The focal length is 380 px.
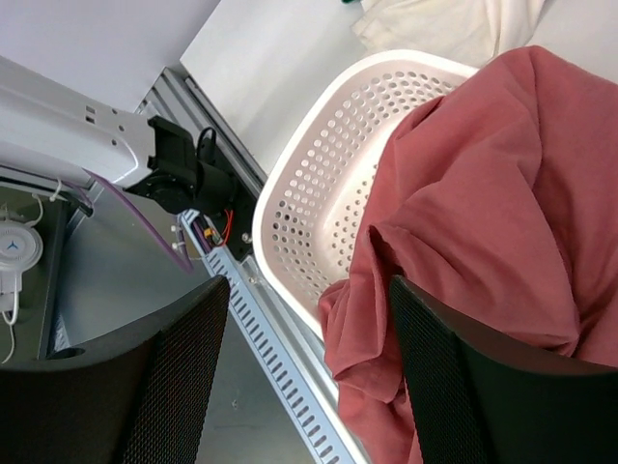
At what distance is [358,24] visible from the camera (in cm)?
45.2

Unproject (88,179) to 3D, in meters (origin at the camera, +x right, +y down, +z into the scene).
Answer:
(-0.428, -0.105, 0.712)

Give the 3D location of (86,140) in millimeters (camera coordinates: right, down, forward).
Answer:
(-195, -80, 321)

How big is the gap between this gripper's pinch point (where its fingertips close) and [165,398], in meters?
0.07

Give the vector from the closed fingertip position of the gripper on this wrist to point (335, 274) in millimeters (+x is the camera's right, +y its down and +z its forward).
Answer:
(24, 25, 249)

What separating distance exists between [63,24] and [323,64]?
38.5 cm

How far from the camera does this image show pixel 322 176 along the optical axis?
39.8 cm

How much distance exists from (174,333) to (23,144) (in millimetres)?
306

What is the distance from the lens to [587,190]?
19.3cm

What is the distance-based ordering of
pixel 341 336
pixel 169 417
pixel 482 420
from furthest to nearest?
pixel 341 336, pixel 169 417, pixel 482 420

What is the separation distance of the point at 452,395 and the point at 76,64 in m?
0.72

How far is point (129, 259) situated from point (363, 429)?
0.51 metres

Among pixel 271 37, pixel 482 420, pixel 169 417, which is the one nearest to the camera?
pixel 482 420

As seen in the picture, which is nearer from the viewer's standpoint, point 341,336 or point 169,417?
point 169,417

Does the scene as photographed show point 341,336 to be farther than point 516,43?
No

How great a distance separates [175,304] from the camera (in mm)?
110

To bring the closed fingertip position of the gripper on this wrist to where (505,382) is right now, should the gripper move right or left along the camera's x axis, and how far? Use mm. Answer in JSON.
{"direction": "right", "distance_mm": 32}

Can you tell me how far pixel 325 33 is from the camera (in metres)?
0.48

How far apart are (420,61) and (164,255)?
0.44 metres

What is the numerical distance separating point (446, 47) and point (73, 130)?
363 mm

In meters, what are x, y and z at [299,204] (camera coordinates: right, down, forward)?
(-0.014, -0.031, 0.395)

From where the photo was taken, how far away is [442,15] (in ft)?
1.30

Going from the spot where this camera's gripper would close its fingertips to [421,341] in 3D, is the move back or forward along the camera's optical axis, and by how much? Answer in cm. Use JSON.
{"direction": "back", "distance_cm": 4.2}

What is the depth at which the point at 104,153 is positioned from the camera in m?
0.34

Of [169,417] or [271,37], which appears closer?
[169,417]

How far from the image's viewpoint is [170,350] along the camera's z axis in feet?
0.29

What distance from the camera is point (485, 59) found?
366 mm
